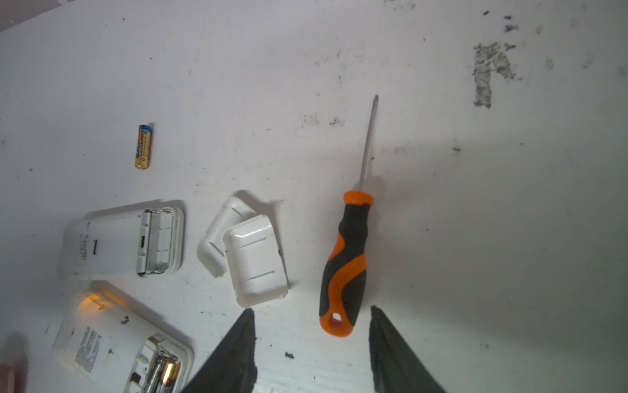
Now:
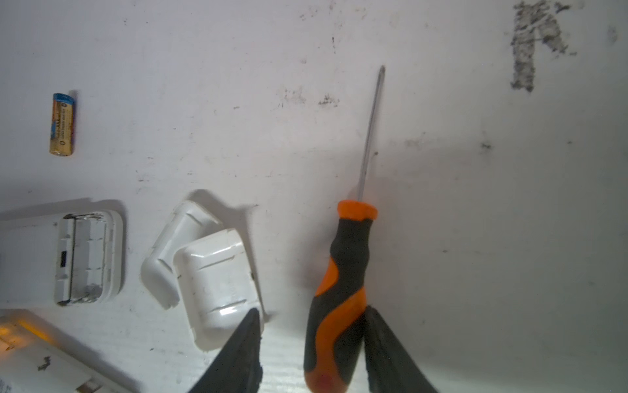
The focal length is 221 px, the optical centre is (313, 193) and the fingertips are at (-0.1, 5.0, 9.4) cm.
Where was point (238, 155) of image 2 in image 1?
[269, 163]
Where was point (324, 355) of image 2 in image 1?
[335, 301]
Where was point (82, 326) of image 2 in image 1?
[150, 295]
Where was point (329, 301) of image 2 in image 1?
[338, 262]
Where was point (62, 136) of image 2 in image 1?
[143, 154]
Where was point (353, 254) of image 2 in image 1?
[356, 230]
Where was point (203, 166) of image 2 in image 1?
[243, 172]
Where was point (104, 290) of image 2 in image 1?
[170, 265]
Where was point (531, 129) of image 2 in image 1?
[491, 135]
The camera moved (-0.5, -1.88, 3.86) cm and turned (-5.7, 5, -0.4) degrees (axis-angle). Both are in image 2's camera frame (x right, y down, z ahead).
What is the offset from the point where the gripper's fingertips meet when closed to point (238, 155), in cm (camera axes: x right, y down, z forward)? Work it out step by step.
Match in image 1: (269, 163)
Lens distortion: small
With the camera's turn undone = (269, 163) rotated by (5.7, -5, 0.4) degrees = (248, 139)
Parallax in y = 139 − 155 = -16 px
Pixels from centre = 139 − 193 = -54 px
Depth = (focal length × move down − pixels from centre × move ahead) / parallax = (221 × (-1.88) − (-54) × 3.86) / (-16) = (-415.48 − (-208.44)) / (-16) = -207.04 / (-16) = 12.9 cm
Right of the camera = (x − centre x) × depth / focal length = (238 − 313) × 12.9 / 221 = -4.4 cm
Down from the camera = (y − centre y) × depth / focal length = (155 − 193) × 12.9 / 221 = -2.2 cm
From the fingertips = (right, down, depth) − fingertips = (-4.4, -2.2, 12.9) − (-0.1, 5.0, 9.4) = (-4.3, -7.2, 3.5) cm
Between the fingers? no
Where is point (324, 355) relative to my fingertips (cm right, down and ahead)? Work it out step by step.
Match in image 1: (335, 301)
Lens distortion: small
With the camera's turn undone = (335, 301) rotated by (5.7, -5, 0.4) degrees = (314, 275)
Parallax in y = 275 − 355 = -80 px
Pixels from centre = 275 − 193 = 82 px
Depth = (focal length × move down − pixels from centre × move ahead) / parallax = (221 × (-1.88) − 82 × 3.86) / (-80) = (-415.48 − 316.52) / (-80) = -732 / (-80) = 9.2 cm
Right of the camera ≈ 0.5 cm
Down from the camera ≈ 6.3 cm
From the fingertips = (right, down, depth) − fingertips = (0.5, 6.3, 9.2) − (-0.1, 5.0, 9.4) = (0.6, 1.3, -0.2) cm
Between the fingers? maybe
